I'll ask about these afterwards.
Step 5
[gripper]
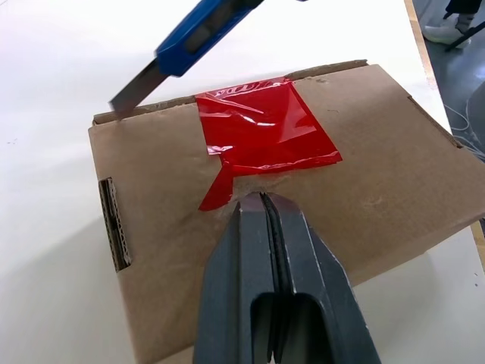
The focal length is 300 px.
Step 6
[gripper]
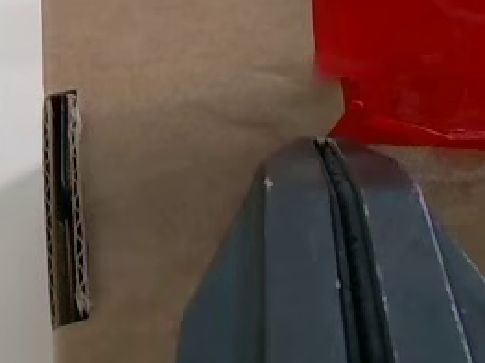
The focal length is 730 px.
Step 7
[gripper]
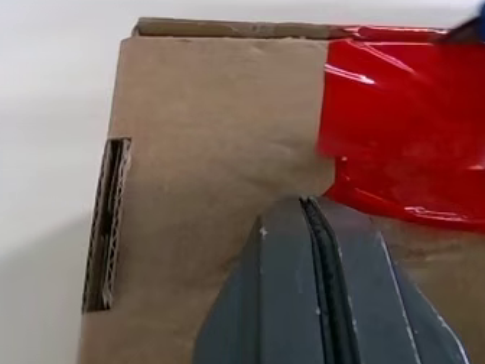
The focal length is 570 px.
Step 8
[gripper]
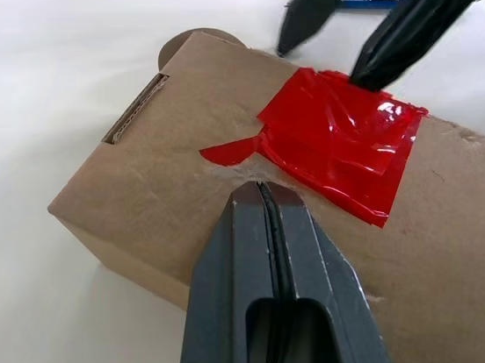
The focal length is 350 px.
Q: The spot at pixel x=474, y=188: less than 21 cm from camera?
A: Yes
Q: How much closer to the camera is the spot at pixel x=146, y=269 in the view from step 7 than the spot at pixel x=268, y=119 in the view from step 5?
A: 3.4 cm
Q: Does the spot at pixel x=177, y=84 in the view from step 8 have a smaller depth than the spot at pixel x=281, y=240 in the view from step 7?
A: No
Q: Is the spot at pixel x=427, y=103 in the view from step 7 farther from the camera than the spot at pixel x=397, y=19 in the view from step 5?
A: No
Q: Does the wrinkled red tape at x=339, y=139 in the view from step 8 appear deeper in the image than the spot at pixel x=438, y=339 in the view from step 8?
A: Yes
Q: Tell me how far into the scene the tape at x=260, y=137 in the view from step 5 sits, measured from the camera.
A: 12.6 cm
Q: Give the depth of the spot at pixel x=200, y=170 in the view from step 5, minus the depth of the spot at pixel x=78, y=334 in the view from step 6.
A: 2.3 cm
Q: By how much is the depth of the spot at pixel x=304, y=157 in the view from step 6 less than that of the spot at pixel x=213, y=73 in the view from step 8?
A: 5.4 cm
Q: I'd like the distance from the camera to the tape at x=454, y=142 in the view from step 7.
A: 11.4 cm
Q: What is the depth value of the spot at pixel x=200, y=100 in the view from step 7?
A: 11.8 cm
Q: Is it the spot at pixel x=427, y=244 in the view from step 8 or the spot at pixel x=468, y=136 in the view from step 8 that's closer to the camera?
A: The spot at pixel x=427, y=244 in the view from step 8
